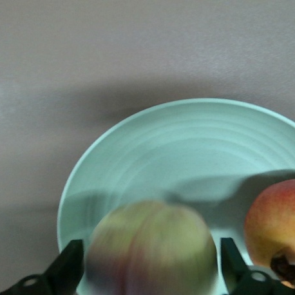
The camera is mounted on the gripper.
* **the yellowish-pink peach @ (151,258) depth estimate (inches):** 4.4
